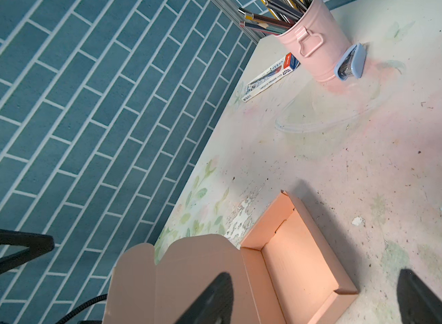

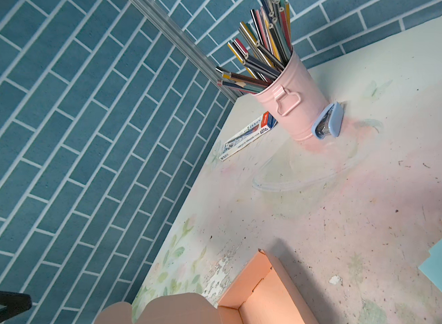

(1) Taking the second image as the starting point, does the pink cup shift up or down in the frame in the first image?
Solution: up
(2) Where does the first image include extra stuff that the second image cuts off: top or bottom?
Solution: bottom
